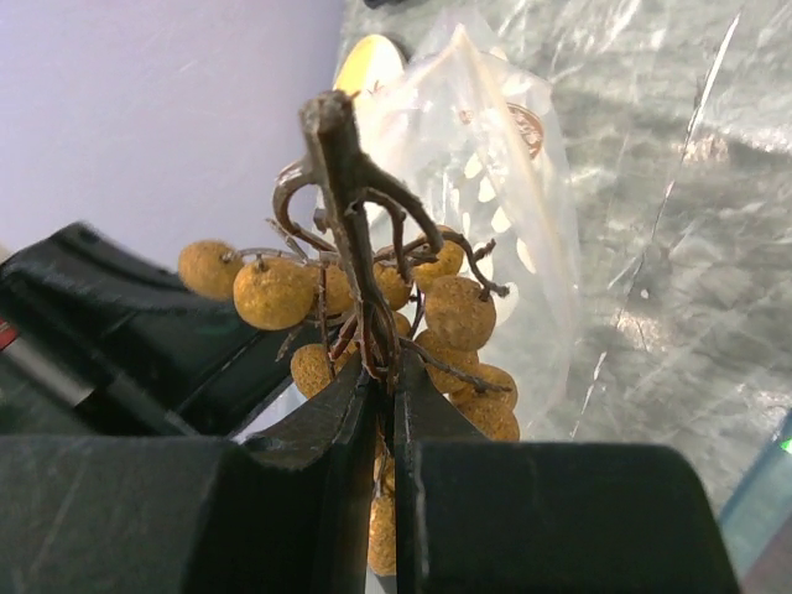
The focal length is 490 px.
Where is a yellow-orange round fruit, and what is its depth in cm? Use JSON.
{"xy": [274, 287], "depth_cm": 13.7}
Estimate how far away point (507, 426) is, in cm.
15.3
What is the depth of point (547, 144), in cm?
30.9
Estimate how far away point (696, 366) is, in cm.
24.1
